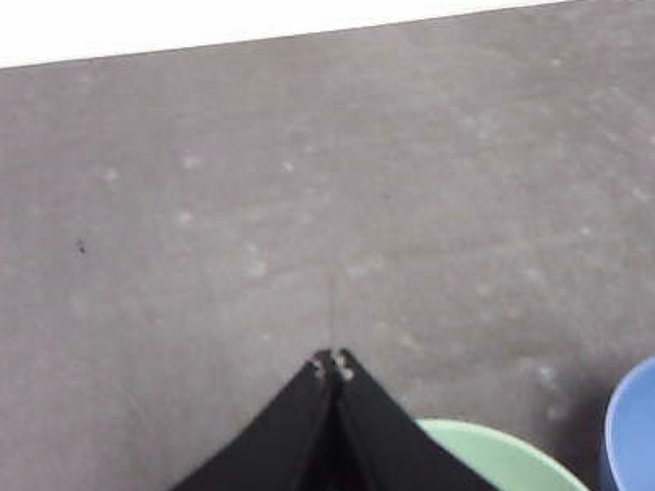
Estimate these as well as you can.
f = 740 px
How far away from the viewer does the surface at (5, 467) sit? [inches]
Roughly 16.3 in from the viewpoint.
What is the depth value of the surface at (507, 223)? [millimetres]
The depth is 583 mm.
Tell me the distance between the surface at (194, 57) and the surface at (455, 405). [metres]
approx 0.485 m
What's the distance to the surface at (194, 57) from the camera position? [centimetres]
Looks like 77.0 cm.
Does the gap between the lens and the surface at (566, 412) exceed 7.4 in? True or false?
true
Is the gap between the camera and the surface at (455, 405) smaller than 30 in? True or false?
true
